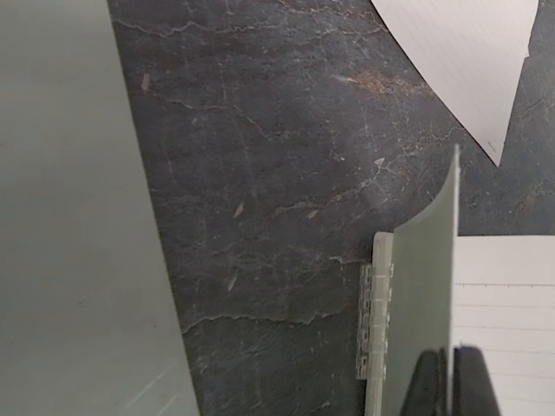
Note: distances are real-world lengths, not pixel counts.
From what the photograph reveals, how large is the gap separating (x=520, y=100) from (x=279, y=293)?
0.237 metres

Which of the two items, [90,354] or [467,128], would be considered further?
[467,128]

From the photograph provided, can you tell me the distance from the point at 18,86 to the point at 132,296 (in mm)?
67

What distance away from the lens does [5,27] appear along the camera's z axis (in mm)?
167

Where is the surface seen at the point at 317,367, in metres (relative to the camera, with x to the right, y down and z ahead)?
(0.019, 0.060, 0.218)

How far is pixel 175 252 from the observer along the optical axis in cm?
19.2

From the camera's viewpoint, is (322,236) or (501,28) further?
(501,28)

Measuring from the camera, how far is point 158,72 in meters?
0.190

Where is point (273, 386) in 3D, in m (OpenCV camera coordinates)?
(0.002, 0.061, 0.208)

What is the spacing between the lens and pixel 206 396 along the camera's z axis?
0.642ft

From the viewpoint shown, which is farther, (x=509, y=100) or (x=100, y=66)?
(x=509, y=100)

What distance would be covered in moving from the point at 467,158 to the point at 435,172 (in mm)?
33

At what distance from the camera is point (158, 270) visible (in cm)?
18.6

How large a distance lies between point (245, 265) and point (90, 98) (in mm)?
76

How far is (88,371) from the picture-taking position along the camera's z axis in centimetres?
17.7

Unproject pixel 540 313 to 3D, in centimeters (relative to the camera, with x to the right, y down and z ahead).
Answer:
(11.0, 4.4, 19.4)

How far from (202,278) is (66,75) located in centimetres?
7.6

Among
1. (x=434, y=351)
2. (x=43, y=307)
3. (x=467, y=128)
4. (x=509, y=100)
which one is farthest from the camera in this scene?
(x=509, y=100)

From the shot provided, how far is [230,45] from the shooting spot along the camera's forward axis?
0.205 meters

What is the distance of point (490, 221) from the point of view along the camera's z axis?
29.3 centimetres

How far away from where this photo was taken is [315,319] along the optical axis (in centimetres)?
21.9

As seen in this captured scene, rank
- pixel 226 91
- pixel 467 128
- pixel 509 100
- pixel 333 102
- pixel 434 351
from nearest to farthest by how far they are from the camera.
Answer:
pixel 434 351
pixel 226 91
pixel 333 102
pixel 467 128
pixel 509 100

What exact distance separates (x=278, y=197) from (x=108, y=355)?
0.239 feet
